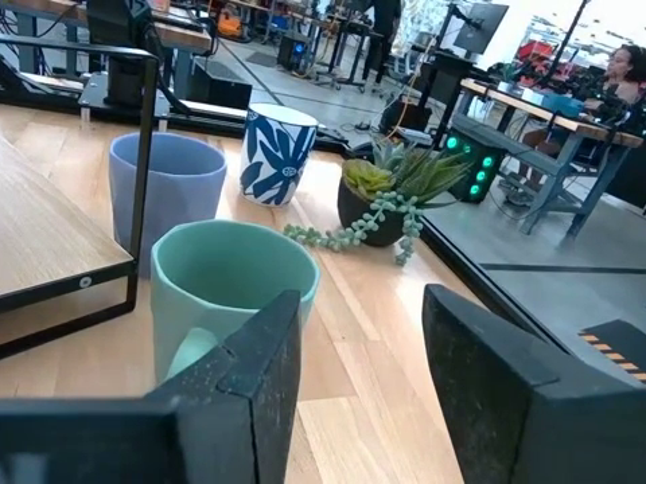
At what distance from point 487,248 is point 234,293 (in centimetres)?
293.9

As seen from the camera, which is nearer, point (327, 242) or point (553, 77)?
point (327, 242)

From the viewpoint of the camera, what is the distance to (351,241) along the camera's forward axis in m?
0.478

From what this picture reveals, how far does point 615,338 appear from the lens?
2.350 meters

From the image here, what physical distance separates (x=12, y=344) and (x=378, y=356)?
24.6 centimetres

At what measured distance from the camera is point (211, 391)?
0.197 feet

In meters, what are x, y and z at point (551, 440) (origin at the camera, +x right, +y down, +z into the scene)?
(0.029, 0.025, 0.055)

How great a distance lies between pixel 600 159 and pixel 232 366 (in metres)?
4.249

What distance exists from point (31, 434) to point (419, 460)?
10.68 inches

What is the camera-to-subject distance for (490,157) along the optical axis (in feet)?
11.291

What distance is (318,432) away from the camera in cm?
26.3

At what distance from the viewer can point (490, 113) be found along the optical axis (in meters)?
3.570

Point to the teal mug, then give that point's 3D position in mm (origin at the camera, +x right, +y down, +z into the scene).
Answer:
(233, 291), at (-56, 31, 273)

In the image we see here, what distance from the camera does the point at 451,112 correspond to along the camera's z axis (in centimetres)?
350.1

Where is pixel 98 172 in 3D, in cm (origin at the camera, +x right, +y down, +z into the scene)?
(-25.4, -7.9, 48.4)

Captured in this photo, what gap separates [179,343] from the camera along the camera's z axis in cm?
20.0

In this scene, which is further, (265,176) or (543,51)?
(543,51)

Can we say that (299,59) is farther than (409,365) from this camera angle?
Yes
